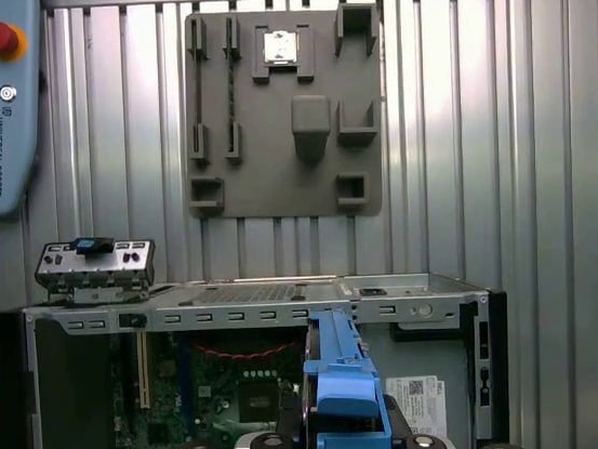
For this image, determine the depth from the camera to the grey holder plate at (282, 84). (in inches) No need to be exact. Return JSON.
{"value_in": 18}
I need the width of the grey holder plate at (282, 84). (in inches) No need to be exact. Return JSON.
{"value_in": 8}
